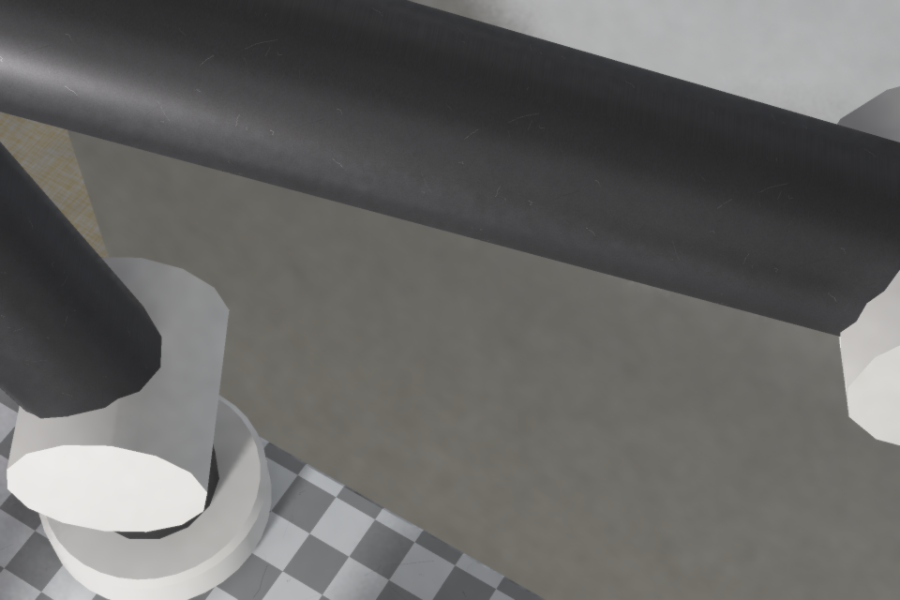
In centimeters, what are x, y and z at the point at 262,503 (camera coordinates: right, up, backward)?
(-11.4, -12.4, -94.5)

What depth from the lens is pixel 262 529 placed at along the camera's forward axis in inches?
37.75

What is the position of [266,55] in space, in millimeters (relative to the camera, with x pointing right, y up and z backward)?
(-65, 87, -553)

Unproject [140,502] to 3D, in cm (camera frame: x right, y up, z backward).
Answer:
(-16.8, -11.0, -84.5)

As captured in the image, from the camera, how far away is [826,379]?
1198mm

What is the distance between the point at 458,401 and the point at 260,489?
649 millimetres

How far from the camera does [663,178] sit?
574mm

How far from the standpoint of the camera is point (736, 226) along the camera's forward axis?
58.2 centimetres

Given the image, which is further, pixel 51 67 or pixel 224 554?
pixel 224 554

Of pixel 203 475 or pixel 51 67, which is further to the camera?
pixel 203 475

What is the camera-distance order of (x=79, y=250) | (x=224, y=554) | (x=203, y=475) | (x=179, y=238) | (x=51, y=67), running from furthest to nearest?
(x=179, y=238), (x=224, y=554), (x=203, y=475), (x=79, y=250), (x=51, y=67)

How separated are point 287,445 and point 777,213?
4.668ft

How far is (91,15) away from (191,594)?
1.581ft

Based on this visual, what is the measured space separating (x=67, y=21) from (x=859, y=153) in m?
0.298

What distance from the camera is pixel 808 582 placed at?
4.800 feet

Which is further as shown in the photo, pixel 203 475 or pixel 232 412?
pixel 232 412

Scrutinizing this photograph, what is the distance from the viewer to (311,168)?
0.572m

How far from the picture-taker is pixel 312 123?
0.560 m

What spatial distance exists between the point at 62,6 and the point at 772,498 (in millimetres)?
979

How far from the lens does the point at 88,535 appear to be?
929 mm

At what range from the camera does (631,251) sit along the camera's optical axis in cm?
58.9

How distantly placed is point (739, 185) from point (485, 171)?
9.5cm

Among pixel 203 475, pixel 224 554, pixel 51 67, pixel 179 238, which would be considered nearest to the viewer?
pixel 51 67
